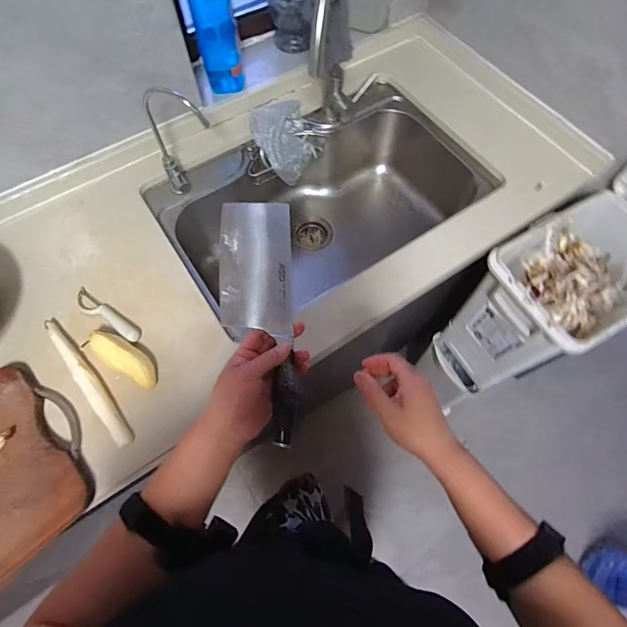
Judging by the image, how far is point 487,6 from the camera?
2.690 feet

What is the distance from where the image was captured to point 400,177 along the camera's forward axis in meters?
1.05

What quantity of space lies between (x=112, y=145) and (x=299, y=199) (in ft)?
1.50

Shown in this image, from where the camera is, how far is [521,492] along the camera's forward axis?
1.36 meters

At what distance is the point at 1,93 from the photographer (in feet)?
2.13

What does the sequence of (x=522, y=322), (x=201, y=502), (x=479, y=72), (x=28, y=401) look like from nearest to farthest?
1. (x=201, y=502)
2. (x=28, y=401)
3. (x=522, y=322)
4. (x=479, y=72)

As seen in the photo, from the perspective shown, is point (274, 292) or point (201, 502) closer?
point (201, 502)

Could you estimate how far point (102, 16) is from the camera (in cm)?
63.3

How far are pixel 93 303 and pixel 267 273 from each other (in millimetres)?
406

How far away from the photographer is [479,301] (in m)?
0.85

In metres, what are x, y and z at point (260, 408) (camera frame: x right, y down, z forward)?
(-0.060, 0.107, 0.428)

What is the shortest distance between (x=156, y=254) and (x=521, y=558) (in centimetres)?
71.0

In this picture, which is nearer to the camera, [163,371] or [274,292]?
[274,292]

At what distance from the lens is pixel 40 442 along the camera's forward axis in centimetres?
57.9

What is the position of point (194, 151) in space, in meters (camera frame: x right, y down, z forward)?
(-0.266, -0.360, 0.847)

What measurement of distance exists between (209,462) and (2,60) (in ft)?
2.40

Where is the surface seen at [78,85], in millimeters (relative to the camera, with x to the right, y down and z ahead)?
(-427, -415, 693)

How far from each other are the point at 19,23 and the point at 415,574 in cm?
151.0

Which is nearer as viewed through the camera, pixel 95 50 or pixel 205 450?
pixel 205 450

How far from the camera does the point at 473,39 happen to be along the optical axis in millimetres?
885

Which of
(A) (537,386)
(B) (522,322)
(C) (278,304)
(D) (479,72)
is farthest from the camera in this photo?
(A) (537,386)

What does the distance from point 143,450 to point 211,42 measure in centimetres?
80.8

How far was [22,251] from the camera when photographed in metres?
0.74
